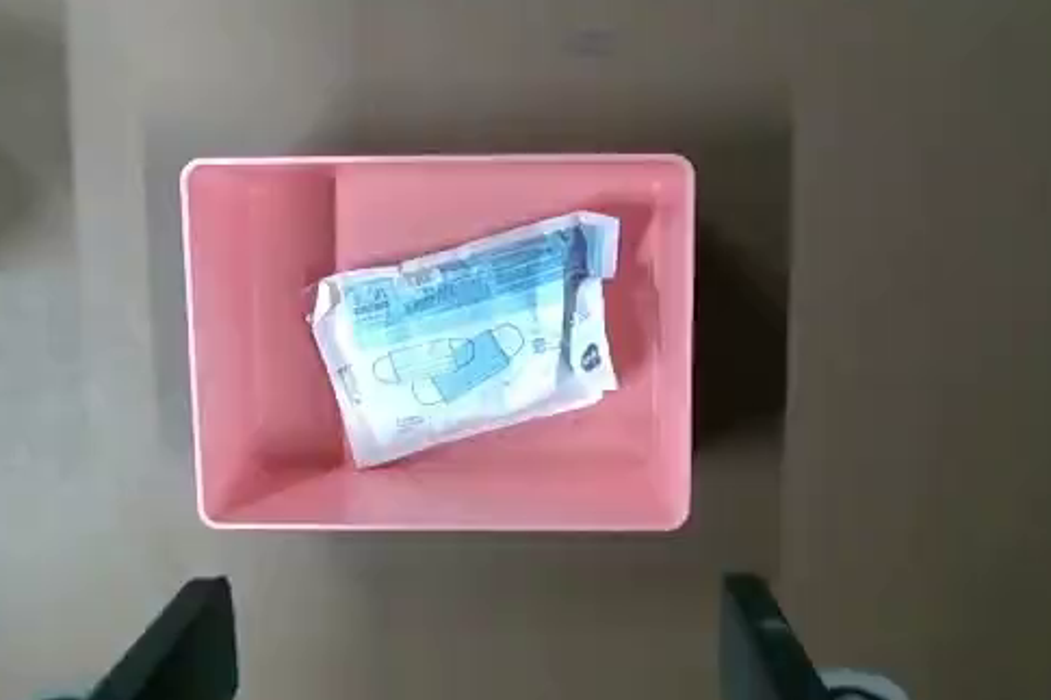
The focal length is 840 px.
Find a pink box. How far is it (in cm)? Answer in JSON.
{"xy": [274, 226], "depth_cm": 62.5}
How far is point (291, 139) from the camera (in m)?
0.621
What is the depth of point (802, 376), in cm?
63.0
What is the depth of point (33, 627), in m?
0.667
